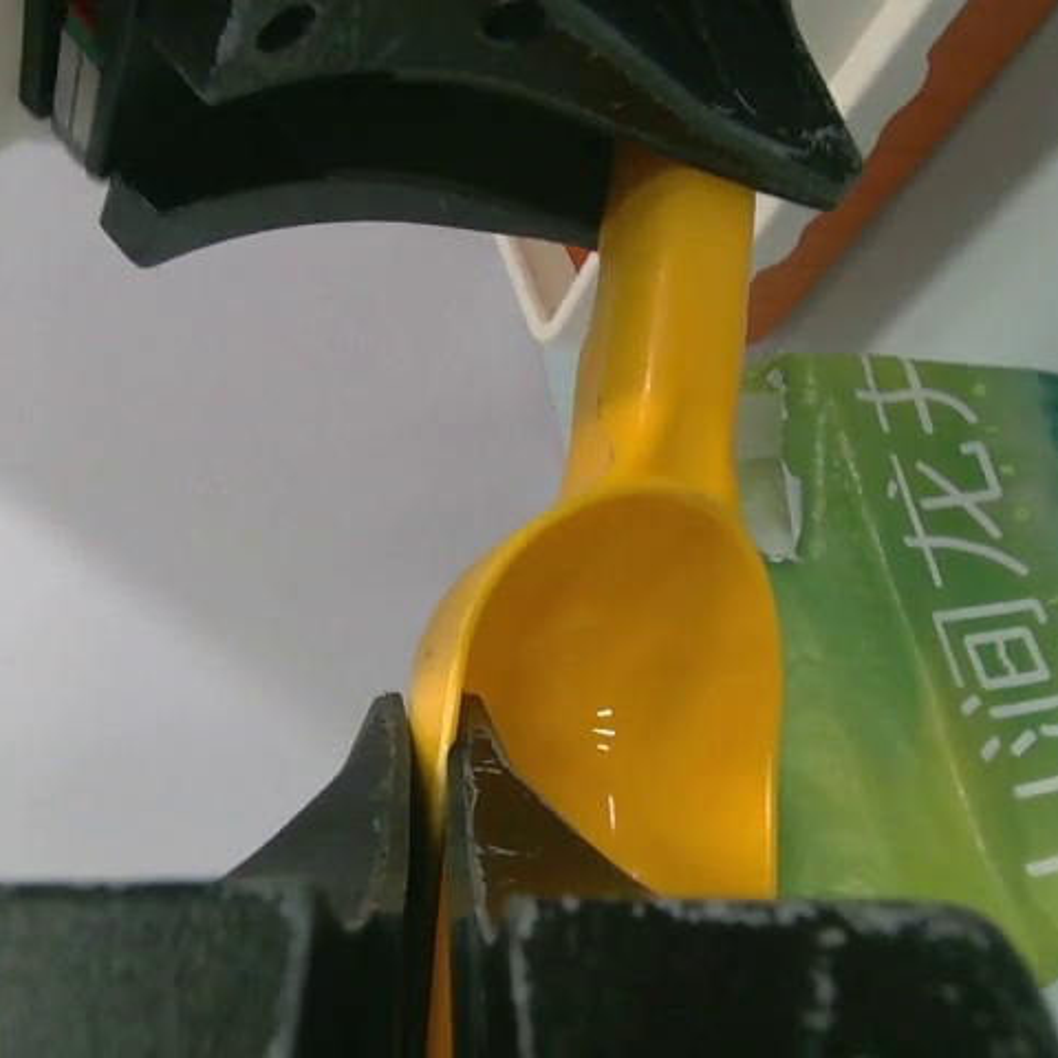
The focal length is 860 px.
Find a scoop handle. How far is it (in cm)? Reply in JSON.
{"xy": [662, 358], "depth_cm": 14.7}
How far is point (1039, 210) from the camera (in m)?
0.41
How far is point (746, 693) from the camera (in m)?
0.16
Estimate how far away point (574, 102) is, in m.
0.14
